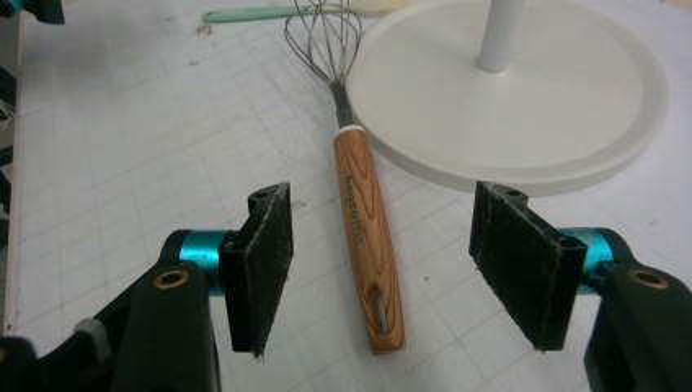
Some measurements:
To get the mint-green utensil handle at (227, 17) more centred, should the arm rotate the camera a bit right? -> No
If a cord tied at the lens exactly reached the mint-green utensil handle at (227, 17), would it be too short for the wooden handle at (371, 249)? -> No
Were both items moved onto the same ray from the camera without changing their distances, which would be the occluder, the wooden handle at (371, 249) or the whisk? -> The wooden handle
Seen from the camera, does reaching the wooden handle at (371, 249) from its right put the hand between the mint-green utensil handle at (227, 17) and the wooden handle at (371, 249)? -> No
